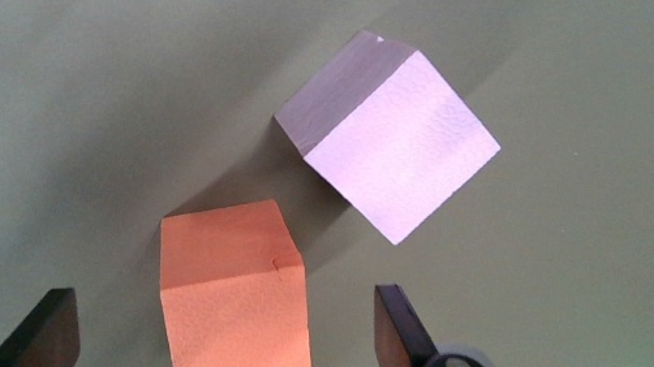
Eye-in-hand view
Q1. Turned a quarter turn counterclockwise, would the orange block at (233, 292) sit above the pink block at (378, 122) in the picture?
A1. no

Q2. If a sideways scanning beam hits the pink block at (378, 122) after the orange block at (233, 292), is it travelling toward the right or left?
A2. right

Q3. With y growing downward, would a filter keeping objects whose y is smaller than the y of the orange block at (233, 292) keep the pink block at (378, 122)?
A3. yes

